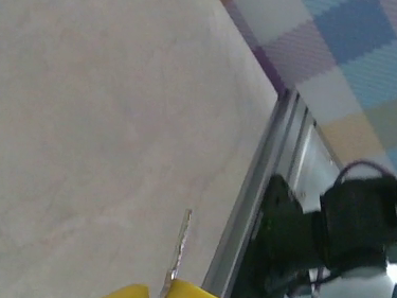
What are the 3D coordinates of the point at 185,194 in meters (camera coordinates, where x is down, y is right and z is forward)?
(0.043, -0.013, 0.398)

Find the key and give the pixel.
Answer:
(178,252)

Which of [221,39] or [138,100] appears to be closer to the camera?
[138,100]

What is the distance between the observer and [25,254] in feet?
0.832

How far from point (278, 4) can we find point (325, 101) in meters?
0.178

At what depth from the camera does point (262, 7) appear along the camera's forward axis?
65.4 cm

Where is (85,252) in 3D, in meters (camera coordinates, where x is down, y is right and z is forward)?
(0.073, -0.081, 0.289)

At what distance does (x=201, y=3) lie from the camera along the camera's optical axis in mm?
543

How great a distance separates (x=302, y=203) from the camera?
594 millimetres

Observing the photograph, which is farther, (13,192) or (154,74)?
(154,74)

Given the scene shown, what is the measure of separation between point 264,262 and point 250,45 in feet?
1.211

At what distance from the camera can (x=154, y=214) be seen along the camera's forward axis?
357 mm

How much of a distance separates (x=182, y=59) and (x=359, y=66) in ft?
1.076

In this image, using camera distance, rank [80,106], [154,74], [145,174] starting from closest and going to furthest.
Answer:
[80,106] → [145,174] → [154,74]

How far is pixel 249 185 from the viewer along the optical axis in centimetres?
49.7

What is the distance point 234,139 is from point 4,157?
294 millimetres

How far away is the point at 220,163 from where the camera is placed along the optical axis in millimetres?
462

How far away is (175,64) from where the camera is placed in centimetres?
45.3
